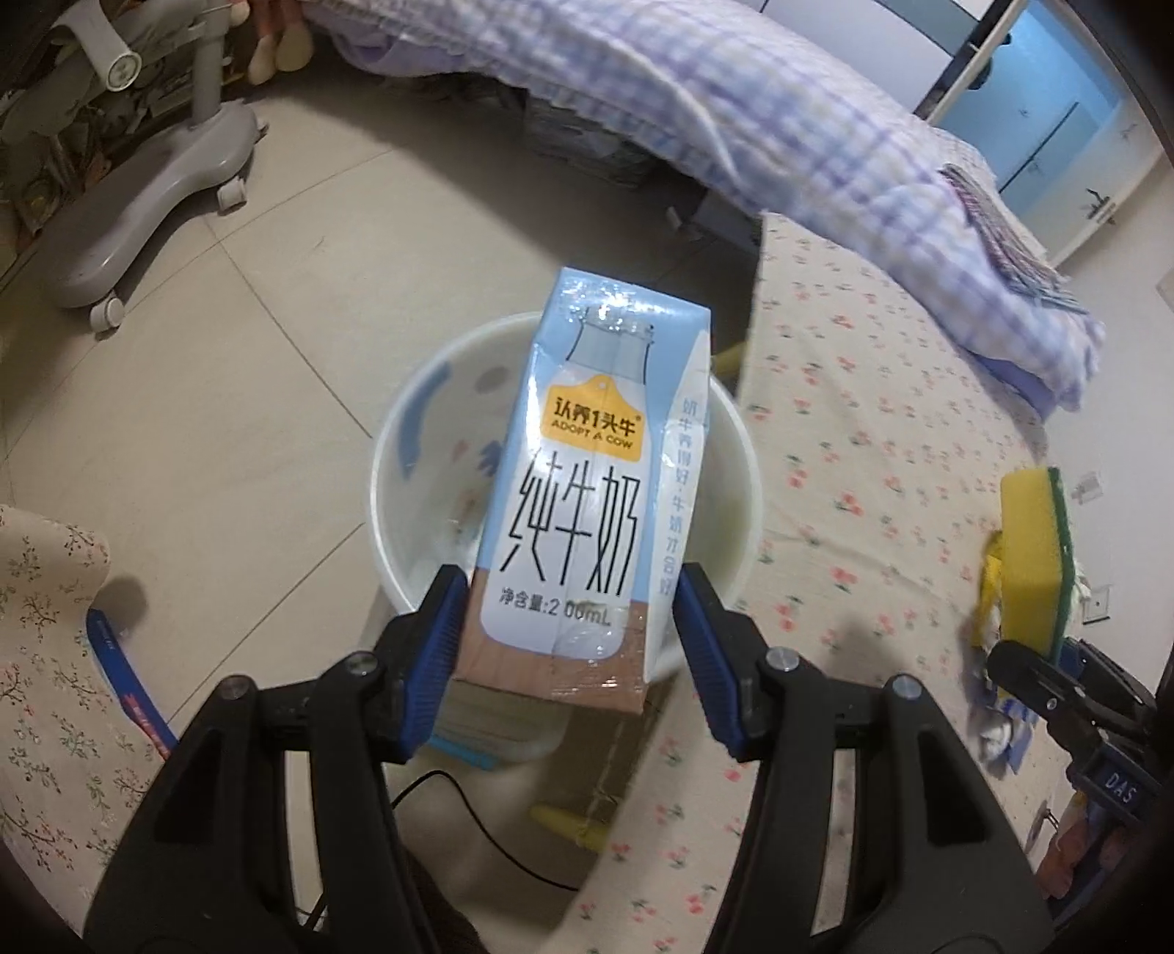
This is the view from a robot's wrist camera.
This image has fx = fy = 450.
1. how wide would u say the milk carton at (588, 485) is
0.050 m
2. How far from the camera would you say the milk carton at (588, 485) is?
0.110 m
